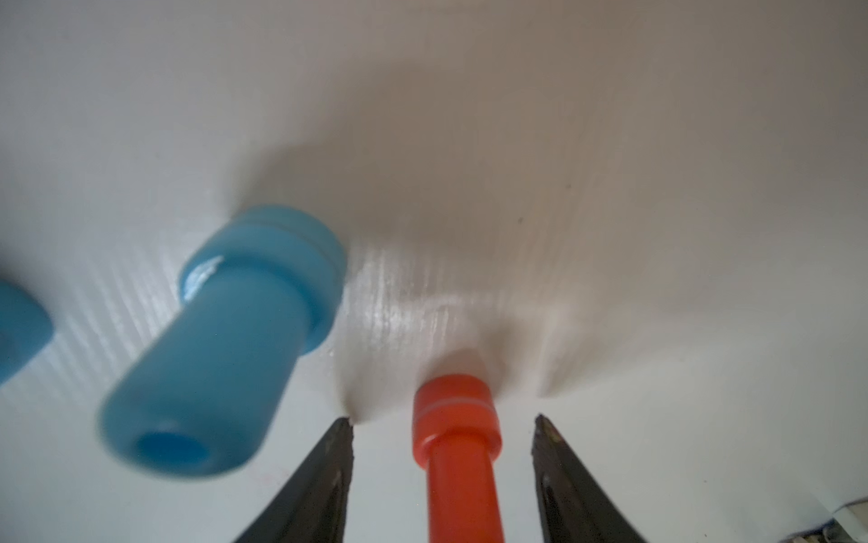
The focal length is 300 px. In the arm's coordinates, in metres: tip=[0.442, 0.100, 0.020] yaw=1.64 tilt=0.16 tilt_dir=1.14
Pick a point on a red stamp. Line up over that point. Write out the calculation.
Red stamp: at (453, 413)
Going straight down, the gripper lands at: (439, 414)
Error right in the picture ≈ 0.001 m
Error up in the picture ≈ 0.019 m
Picture right, in the arm's axes = (cos(yaw), sin(yaw)) = (cos(1.64), sin(1.64)) = (-0.069, 0.998)
Picture up, in the arm's axes = (-sin(yaw), cos(yaw)) = (-0.998, -0.069)
Move = error right × picture right + error up × picture up = 0.001 × (-0.069, 0.998) + 0.019 × (-0.998, -0.069) = (-0.019, 0.000) m
Goal = tip + move = (0.442, 0.100) + (-0.019, 0.000) = (0.423, 0.100) m
Length of the move = √((-0.019)² + 0.000²) = 0.019 m
Lined up already (within 0.02 m)? 0.019 < 0.02, so yes
